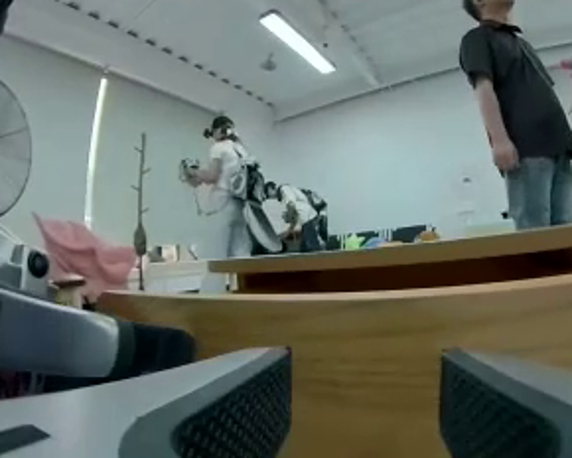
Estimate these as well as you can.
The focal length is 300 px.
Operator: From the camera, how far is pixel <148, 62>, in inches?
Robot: 122.0
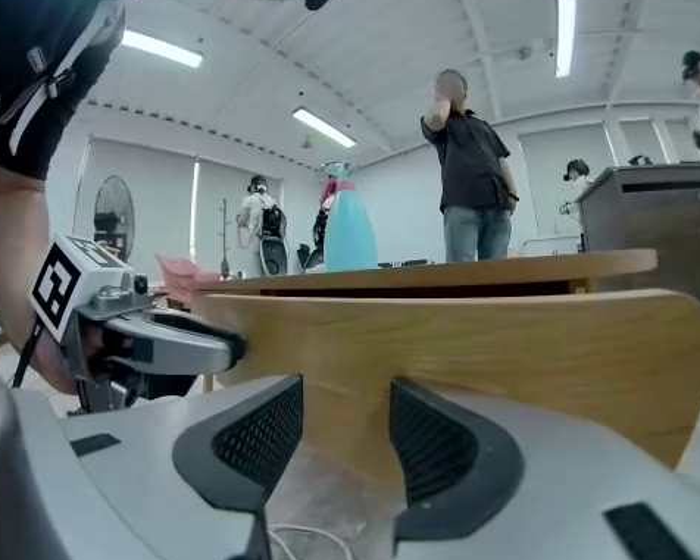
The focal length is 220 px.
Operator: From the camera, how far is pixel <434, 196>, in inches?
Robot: 131.1
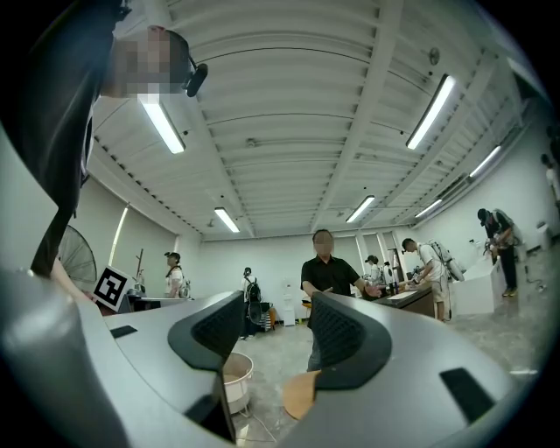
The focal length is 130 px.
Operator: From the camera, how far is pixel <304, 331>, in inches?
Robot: 98.1
